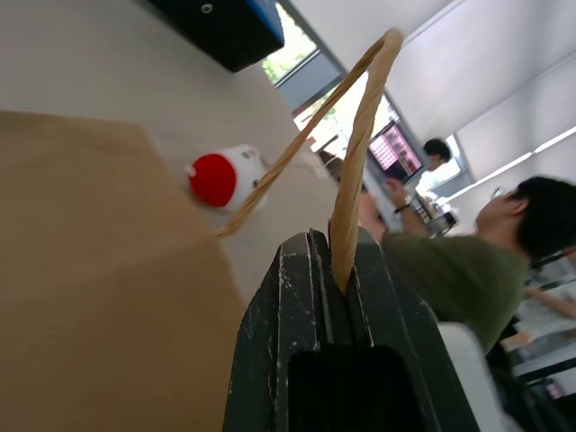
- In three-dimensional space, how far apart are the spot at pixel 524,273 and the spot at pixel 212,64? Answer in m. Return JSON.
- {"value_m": 0.862}
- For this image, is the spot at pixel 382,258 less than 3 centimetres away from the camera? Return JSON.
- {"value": false}
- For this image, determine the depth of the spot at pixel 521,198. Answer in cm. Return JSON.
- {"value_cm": 90.5}
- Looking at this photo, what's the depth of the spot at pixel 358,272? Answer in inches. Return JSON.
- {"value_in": 2.6}
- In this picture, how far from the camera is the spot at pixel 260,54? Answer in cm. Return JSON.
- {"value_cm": 56.0}
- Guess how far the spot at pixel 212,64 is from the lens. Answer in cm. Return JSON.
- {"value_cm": 54.3}
